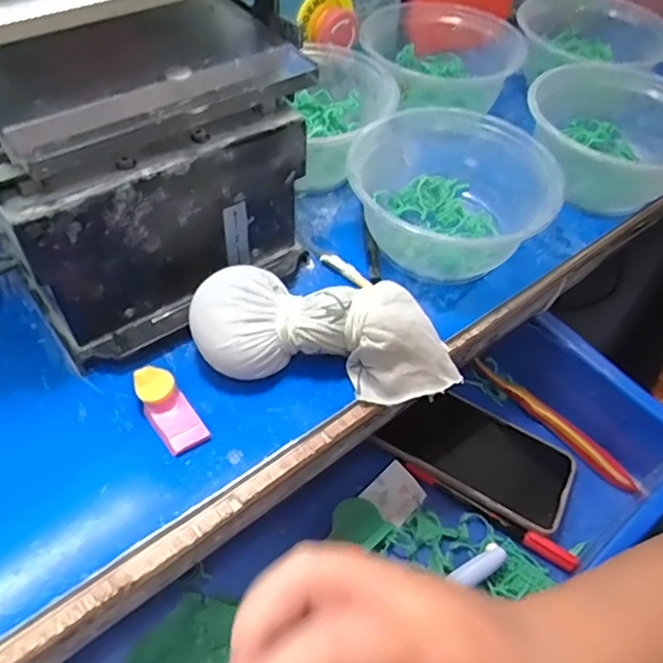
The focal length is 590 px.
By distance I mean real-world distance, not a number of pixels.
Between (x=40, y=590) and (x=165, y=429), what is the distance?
0.092 metres

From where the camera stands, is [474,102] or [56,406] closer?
[56,406]

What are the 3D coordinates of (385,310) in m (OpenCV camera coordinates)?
(0.029, -0.011, 0.323)

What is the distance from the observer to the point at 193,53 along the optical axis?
312 millimetres

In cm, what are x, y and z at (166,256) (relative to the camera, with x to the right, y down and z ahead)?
(-9.1, -4.1, 33.2)

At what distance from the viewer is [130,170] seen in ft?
0.938

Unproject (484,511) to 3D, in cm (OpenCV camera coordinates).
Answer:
(11.3, 13.3, 43.3)

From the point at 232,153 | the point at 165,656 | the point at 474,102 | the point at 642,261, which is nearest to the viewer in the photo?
the point at 232,153

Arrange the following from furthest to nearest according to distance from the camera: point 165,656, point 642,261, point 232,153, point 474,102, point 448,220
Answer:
point 642,261, point 474,102, point 448,220, point 165,656, point 232,153

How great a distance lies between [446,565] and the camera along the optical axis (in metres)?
0.405

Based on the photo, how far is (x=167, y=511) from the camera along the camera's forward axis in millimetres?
292

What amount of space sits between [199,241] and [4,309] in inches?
5.30

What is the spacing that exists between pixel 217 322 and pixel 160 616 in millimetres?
203

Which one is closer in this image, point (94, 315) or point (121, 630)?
point (94, 315)

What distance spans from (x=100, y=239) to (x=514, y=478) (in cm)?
35.8

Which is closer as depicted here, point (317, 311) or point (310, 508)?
point (317, 311)

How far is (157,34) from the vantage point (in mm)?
304

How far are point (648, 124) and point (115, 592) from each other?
1.614 ft

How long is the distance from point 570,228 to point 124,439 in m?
0.341

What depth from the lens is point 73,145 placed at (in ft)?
0.750

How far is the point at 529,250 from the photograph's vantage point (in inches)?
16.84

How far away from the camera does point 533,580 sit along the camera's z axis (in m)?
0.396

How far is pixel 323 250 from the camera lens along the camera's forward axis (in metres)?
0.413
